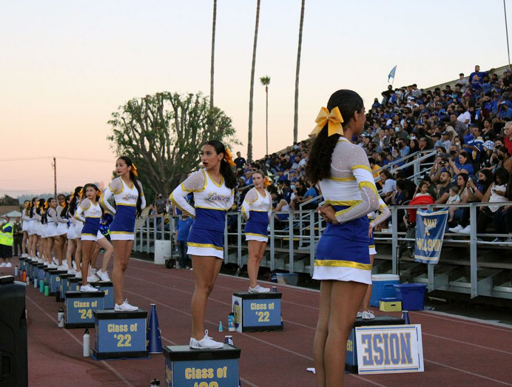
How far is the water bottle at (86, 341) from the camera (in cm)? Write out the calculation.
Edge pixels: (86, 329), (86, 357)
Actual size ~ 31.9 cm
Apparent size = 357 - 329 = 28 px
Focal length ~ 750 px
Distance from the camera = focal length * actual size / apparent size = 750 * 31.9 / 28 = 854.5 cm
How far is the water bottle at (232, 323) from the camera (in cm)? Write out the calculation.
Edge pixels: (231, 312), (232, 331)
Actual size ~ 27.7 cm
Apparent size = sqrt((232 - 231)**2 + (331 - 312)**2) = 19 px
Distance from the camera = focal length * actual size / apparent size = 750 * 27.7 / 19 = 1093.4 cm
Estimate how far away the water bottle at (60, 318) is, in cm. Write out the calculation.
Edge pixels: (61, 307), (60, 327)
Actual size ~ 29.3 cm
Apparent size = sqrt((61 - 60)**2 + (327 - 307)**2) = 20 px
Distance from the camera = focal length * actual size / apparent size = 750 * 29.3 / 20 = 1098.8 cm
